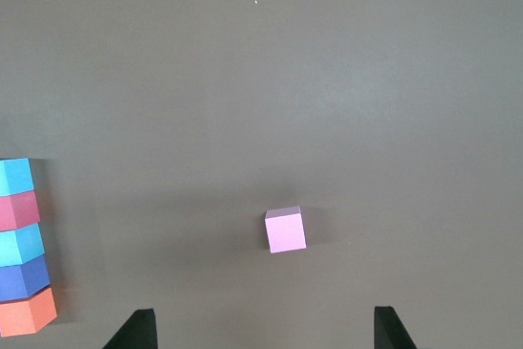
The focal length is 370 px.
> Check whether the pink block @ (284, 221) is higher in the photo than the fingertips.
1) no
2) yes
2
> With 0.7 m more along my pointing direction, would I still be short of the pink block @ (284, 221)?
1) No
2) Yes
1
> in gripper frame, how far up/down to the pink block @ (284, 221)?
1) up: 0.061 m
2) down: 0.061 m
2
